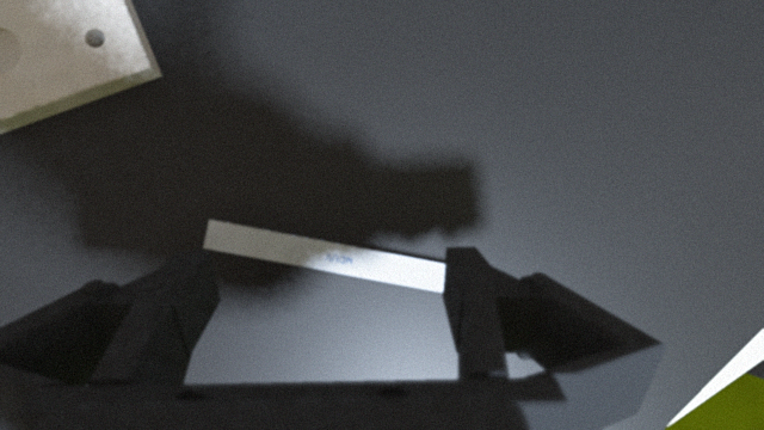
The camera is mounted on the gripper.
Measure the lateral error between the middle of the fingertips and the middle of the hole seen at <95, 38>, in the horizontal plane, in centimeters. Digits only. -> 11.6
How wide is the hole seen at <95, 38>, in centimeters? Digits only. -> 0.7
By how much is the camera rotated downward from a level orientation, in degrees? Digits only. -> 85
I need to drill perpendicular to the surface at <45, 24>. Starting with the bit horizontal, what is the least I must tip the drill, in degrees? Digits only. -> 90
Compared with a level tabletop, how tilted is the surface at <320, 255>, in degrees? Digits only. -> 0
